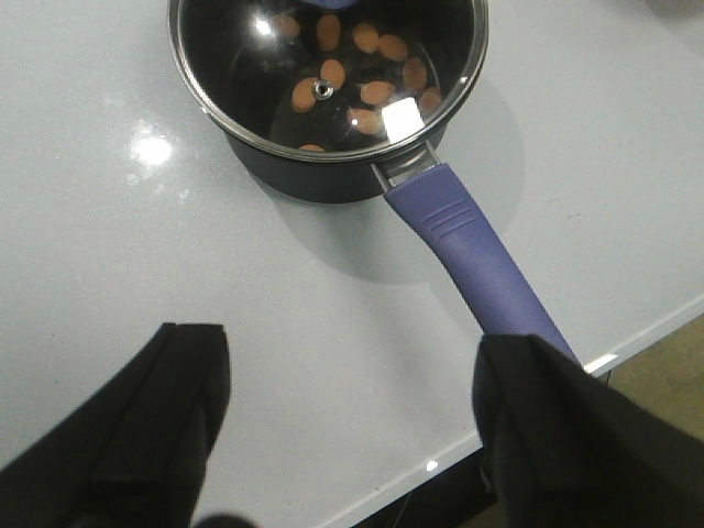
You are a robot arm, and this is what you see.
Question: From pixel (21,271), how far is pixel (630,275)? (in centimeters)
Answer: 39.2 cm

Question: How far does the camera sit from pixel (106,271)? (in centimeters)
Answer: 34.8 cm

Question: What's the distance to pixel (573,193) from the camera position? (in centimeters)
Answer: 36.6 cm

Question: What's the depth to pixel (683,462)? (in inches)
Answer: 2.8 in

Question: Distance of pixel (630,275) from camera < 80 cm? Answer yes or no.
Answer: Yes

